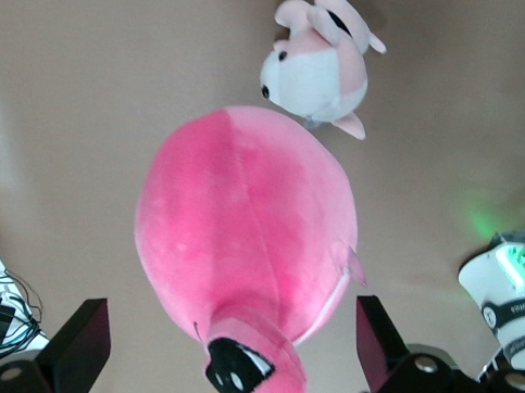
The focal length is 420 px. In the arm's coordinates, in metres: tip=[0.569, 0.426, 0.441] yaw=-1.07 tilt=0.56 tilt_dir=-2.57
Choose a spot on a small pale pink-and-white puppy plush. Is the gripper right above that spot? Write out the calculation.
Small pale pink-and-white puppy plush: pixel (317, 73)
Where the gripper would land: (231, 137)
Error right in the image ~ 0.087 m
Error up in the image ~ -0.061 m (as if seen from straight overhead; perspective puts the point's pixel above the landing spot)
Image right, in the arm's axes = (cos(yaw), sin(yaw)) = (cos(-1.07), sin(-1.07)) = (0.480, -0.877)
Image up, in the arm's axes = (-sin(yaw), cos(yaw)) = (0.877, 0.480)
Move = error right * image right + error up * image up = 0.087 * (0.480, -0.877) + (-0.061) * (0.877, 0.480) = (-0.012, -0.106) m
New position = tip + move = (0.569, 0.426) + (-0.012, -0.106) = (0.557, 0.320) m
Length of the move = sqrt((-0.012)**2 + (-0.106)**2) = 0.107 m
Lined up (within 0.02 m)? 0.107 >= 0.02, so no
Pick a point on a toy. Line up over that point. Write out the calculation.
Toy: pixel (248, 226)
Where the gripper would land: (231, 137)
Error right in the image ~ 0.008 m
Error up in the image ~ -0.019 m
Image right, in the arm's axes = (cos(yaw), sin(yaw)) = (cos(-1.07), sin(-1.07)) = (0.480, -0.877)
Image up, in the arm's axes = (-sin(yaw), cos(yaw)) = (0.877, 0.480)
Move = error right * image right + error up * image up = 0.008 * (0.480, -0.877) + (-0.019) * (0.877, 0.480) = (-0.013, -0.016) m
New position = tip + move = (0.569, 0.426) + (-0.013, -0.016) = (0.556, 0.410) m
Length of the move = sqrt((-0.013)**2 + (-0.016)**2) = 0.021 m
Lined up before moving (within 0.02 m)? 0.021 >= 0.02, so no
